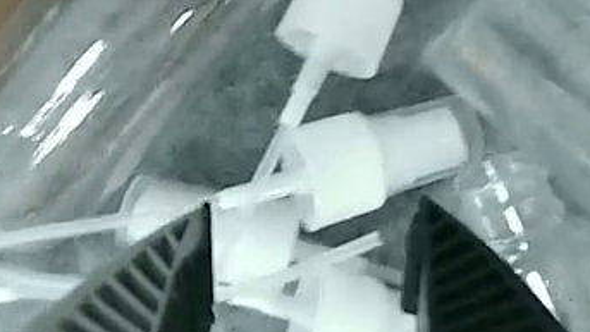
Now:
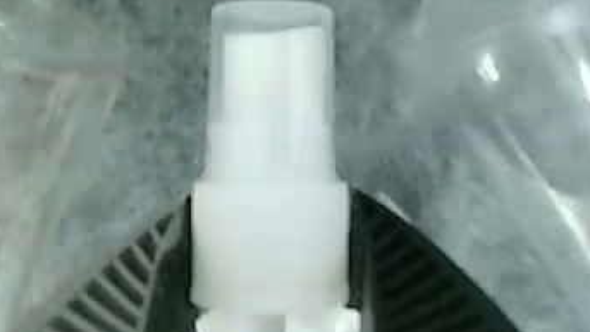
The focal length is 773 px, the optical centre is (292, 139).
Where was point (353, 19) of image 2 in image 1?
out of view
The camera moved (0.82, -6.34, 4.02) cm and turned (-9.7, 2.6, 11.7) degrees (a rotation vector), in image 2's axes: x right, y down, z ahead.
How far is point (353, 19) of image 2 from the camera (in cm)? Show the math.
Match in image 1: out of view, so can't triangulate
Estimated depth ≈ 13.9 cm
